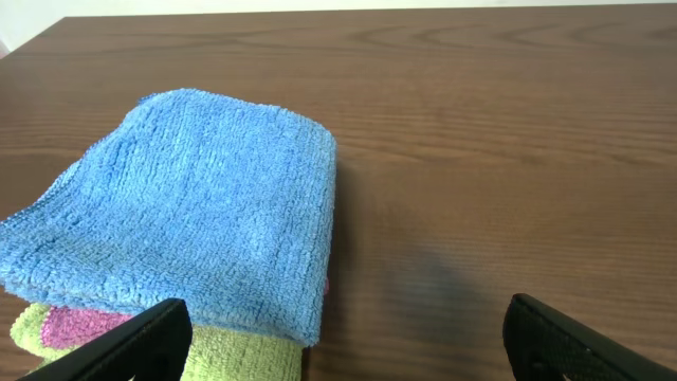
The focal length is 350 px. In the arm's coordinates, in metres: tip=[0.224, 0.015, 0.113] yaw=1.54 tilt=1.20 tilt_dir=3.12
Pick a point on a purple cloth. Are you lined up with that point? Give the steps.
Purple cloth: pixel (78, 325)
Spot straight below the gripper: below the picture
Offset right in the picture ~ -0.127 m
Offset up in the picture ~ 0.022 m
Picture right, in the arm's axes = (cos(yaw), sin(yaw)) = (cos(1.54), sin(1.54)) = (0.031, 1.000)
Picture up, in the arm's axes = (-sin(yaw), cos(yaw)) = (-1.000, 0.031)
Move = offset right * picture right + offset up * picture up = -0.127 * (0.031, 1.000) + 0.022 * (-1.000, 0.031) = (-0.026, -0.126) m
Goal = tip + move = (0.224, 0.015) + (-0.026, -0.126) = (0.198, -0.111) m
Length of the move = sqrt((-0.026)**2 + (-0.126)**2) = 0.129 m
Lined up (within 0.02 m)? 0.129 >= 0.02, so no
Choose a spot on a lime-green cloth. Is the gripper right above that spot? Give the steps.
Lime-green cloth: pixel (229, 355)
Spot straight below the gripper: below the picture
Offset right in the picture ~ -0.063 m
Offset up in the picture ~ 0.019 m
Picture right, in the arm's axes = (cos(yaw), sin(yaw)) = (cos(1.54), sin(1.54)) = (0.031, 1.000)
Picture up, in the arm's axes = (-sin(yaw), cos(yaw)) = (-1.000, 0.031)
Move = offset right * picture right + offset up * picture up = -0.063 * (0.031, 1.000) + 0.019 * (-1.000, 0.031) = (-0.021, -0.062) m
Goal = tip + move = (0.224, 0.015) + (-0.021, -0.062) = (0.203, -0.047) m
Length of the move = sqrt((-0.021)**2 + (-0.062)**2) = 0.065 m
Lined up (within 0.02 m)? 0.065 >= 0.02, so no
